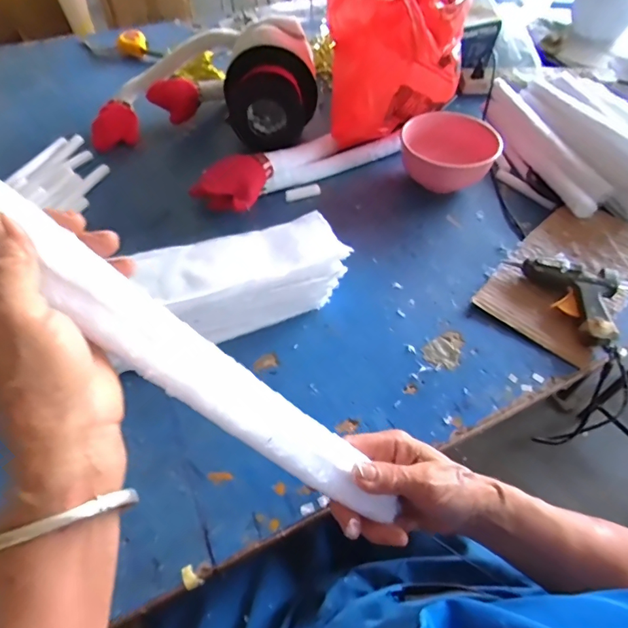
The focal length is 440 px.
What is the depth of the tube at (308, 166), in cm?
69.9
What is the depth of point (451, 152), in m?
0.66
